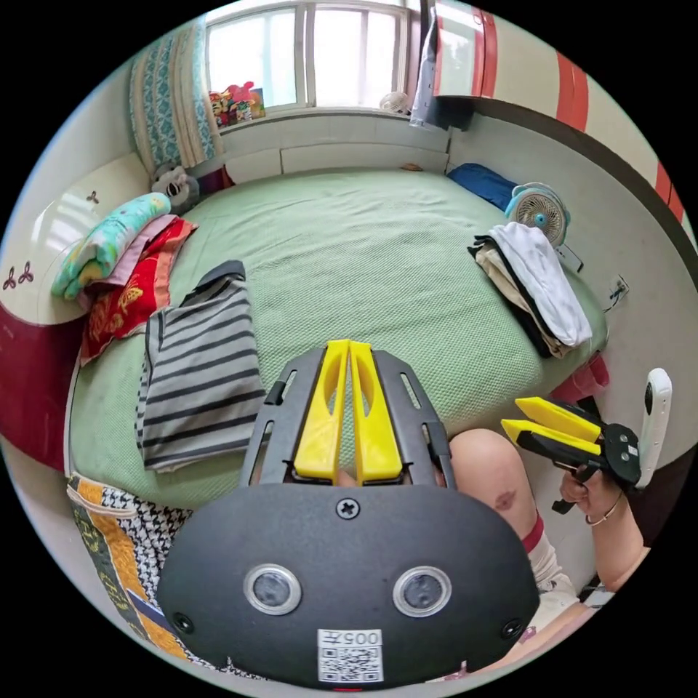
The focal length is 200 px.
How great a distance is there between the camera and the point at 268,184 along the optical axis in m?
1.108

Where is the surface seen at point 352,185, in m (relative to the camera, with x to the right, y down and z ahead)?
(0.010, -1.048, 1.032)

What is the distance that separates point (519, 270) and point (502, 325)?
171 mm

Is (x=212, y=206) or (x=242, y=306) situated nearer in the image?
(x=242, y=306)

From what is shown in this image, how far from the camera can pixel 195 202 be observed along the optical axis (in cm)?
98.6

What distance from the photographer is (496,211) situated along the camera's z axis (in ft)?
3.195

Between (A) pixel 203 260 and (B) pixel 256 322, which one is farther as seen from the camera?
(A) pixel 203 260

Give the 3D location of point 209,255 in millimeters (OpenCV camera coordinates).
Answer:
(-578, -395, 654)

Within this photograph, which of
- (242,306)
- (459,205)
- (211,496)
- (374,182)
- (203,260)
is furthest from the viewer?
(374,182)

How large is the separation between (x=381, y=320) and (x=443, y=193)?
4.078 feet

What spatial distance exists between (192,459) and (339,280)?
0.570m

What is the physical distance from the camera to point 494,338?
0.466m

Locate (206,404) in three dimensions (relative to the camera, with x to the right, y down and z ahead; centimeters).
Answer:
(-30.0, 10.7, 35.4)

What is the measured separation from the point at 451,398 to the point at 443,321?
199mm

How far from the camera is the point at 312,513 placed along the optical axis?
0.046 metres

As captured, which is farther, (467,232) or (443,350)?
(467,232)

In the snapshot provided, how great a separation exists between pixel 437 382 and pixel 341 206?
35.36 inches

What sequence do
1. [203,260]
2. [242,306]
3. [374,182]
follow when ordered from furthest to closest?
1. [374,182]
2. [203,260]
3. [242,306]

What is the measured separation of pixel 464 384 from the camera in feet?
1.331

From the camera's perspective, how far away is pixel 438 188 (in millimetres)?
1092

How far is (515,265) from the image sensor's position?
17.46 inches

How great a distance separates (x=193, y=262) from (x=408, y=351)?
2.916 ft

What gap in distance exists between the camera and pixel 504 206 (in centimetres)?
96.3
